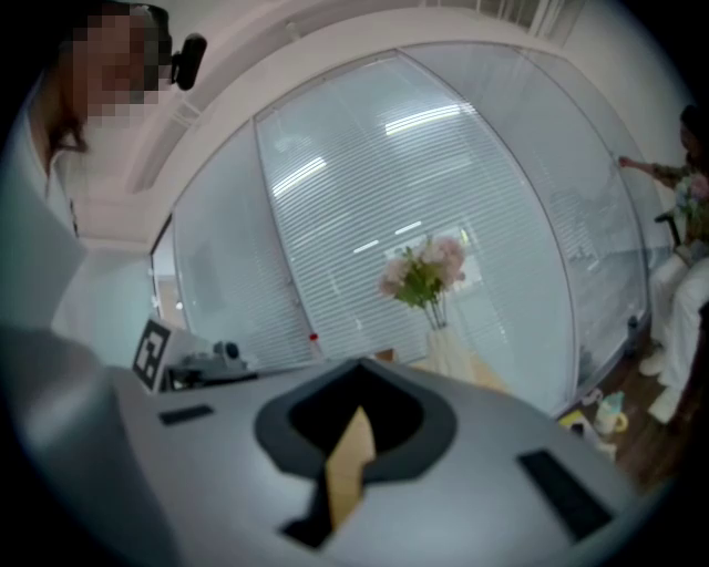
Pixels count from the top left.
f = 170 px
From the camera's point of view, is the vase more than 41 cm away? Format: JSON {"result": false}
